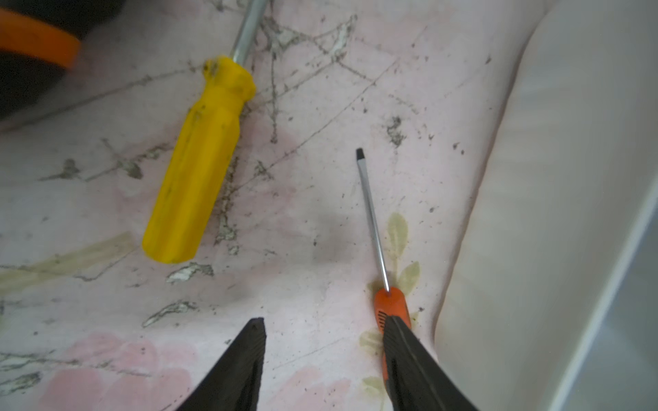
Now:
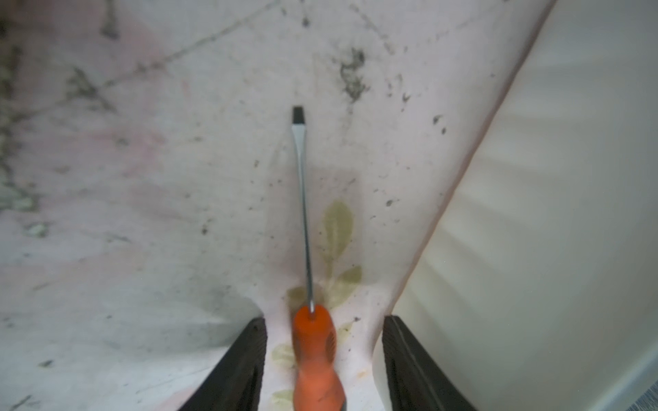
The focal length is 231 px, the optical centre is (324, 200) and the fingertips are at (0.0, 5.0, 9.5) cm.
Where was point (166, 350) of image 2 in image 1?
[292, 334]
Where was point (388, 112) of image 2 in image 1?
[421, 148]
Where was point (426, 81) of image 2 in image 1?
[443, 123]
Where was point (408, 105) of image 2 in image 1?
[433, 141]
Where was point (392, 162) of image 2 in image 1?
[429, 180]
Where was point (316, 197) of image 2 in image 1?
[380, 212]
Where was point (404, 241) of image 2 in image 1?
[447, 239]
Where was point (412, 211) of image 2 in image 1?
[449, 213]
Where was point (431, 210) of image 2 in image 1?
[463, 211]
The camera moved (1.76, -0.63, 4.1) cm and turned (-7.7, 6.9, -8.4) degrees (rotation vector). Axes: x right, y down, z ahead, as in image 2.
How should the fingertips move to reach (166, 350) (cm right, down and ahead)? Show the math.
Same point in image 1: (292, 334)
Lens distortion: small
Corrected for the turn = (292, 334) rotated by (7.7, -6.9, 8.4) degrees = (250, 291)
Shift in x = 250 - 166 = 84 px
Pixels from centre = 250 - 324 = -74 px
Depth = (focal length × move right - pixels from centre × move ahead) / shift = (231 × 1.76 - (-74) × 4.1) / 84 = (406.56 - (-303.4)) / 84 = 709.96 / 84 = 8.5 cm
Right of the camera ≈ -5.8 cm
Down from the camera ≈ 5.2 cm
Offset = (right, down, depth) - fingertips = (-5.8, 5.2, 8.5) - (0.0, 5.0, 9.5) = (-5.8, 0.2, -1.0) cm
Between the fingers? no
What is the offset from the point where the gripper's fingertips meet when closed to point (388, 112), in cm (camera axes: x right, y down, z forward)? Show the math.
Same point in image 1: (421, 148)
Lens distortion: small
Corrected for the turn = (421, 148) rotated by (7.7, -6.9, 8.4) degrees = (401, 130)
Shift in y = 130 - 112 = 18 px
Pixels from centre = 130 - 200 = -70 px
Depth = (focal length × move down - pixels from centre × move ahead) / shift = (231 × (-0.63) - (-70) × 4.1) / 18 = (-145.53 - (-287)) / 18 = 141.47 / 18 = 7.9 cm
Right of the camera ≈ 2.2 cm
Down from the camera ≈ -2.8 cm
Offset = (right, down, depth) - fingertips = (2.2, -2.8, 7.9) - (0.0, 5.0, 9.5) = (2.2, -7.8, -1.6) cm
Between the fingers? no
